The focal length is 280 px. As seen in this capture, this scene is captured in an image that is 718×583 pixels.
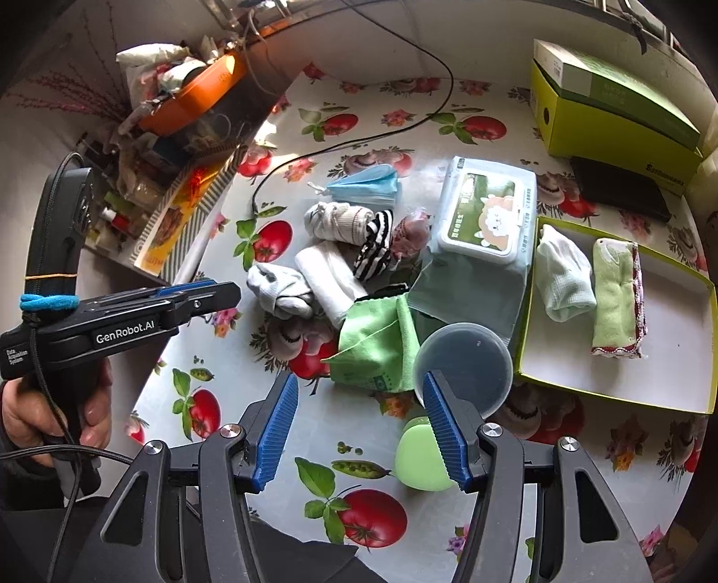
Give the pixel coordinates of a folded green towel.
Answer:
(615, 296)

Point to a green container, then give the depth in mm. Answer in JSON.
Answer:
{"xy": [422, 458], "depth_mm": 161}

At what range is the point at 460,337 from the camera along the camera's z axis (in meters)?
0.18

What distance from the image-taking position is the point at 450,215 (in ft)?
0.69

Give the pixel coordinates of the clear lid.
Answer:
(467,363)

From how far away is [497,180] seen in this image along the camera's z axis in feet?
0.68

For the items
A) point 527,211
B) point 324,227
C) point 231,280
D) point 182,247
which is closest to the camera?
point 527,211

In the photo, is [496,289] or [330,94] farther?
[330,94]

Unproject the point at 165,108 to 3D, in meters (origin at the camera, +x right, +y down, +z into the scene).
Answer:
(-0.396, -0.404, 0.351)

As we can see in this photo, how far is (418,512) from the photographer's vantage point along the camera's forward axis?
19.4cm

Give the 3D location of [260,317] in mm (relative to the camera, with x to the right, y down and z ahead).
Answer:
(-119, 16, 322)

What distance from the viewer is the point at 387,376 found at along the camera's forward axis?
23.8 centimetres

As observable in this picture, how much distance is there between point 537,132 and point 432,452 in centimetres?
43.4

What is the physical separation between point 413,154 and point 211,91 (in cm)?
43.2

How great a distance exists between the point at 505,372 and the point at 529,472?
11.3cm

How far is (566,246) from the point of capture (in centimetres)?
18.8

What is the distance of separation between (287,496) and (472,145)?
1.599 feet

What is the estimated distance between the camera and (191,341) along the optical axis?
355 millimetres

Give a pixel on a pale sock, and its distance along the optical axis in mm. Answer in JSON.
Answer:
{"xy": [563, 278], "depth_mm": 180}

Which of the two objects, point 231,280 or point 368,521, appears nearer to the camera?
point 368,521

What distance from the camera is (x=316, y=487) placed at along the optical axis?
0.23 metres
